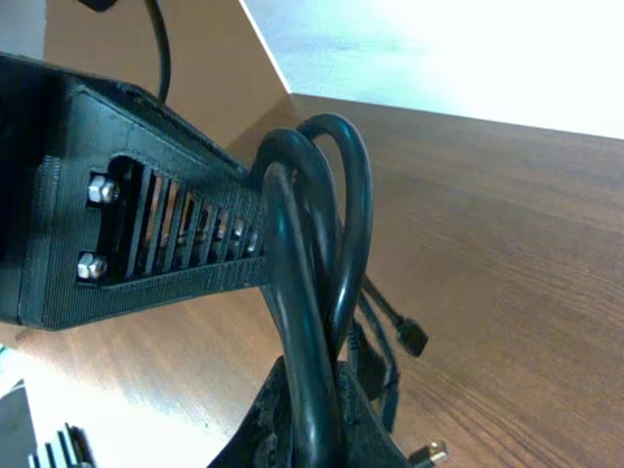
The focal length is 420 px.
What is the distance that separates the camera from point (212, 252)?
12.6 cm

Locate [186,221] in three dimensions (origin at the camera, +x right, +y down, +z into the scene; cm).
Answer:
(-3.6, -0.4, 12.3)

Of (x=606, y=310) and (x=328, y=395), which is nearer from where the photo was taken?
(x=328, y=395)

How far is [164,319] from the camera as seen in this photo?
0.688m

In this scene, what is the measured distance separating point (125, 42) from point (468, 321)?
778 mm

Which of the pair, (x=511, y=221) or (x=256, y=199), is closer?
(x=256, y=199)

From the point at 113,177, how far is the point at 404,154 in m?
0.634

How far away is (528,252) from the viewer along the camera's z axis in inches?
18.79

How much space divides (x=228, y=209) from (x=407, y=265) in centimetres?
45.0

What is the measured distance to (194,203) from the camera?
0.119 m

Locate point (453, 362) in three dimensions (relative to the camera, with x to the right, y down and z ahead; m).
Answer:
(0.146, 0.132, 0.433)

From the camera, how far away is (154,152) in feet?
0.351

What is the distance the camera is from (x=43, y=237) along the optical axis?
0.341ft

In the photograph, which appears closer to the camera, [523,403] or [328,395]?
[328,395]

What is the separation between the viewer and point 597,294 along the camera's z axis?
412 millimetres

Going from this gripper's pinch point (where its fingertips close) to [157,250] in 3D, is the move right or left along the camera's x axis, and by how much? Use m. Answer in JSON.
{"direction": "left", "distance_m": 0.046}

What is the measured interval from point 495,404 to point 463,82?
476 millimetres

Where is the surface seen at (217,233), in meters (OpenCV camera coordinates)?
(-0.028, 0.000, 0.126)

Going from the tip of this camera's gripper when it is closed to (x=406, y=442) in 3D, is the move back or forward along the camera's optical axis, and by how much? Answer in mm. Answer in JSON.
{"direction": "forward", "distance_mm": 306}

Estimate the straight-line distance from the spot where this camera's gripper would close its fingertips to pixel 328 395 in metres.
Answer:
0.027

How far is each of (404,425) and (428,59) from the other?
53.8 centimetres

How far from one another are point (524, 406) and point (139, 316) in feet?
1.948

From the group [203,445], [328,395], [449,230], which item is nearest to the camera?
[328,395]

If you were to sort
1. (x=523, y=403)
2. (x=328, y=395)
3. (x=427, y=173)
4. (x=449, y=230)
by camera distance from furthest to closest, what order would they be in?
(x=427, y=173) → (x=449, y=230) → (x=523, y=403) → (x=328, y=395)

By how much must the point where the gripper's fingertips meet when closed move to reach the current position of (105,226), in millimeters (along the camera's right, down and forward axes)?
(-56, -36, 16)

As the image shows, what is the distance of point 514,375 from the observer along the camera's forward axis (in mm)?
398

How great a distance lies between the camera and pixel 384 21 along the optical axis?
26.49 inches
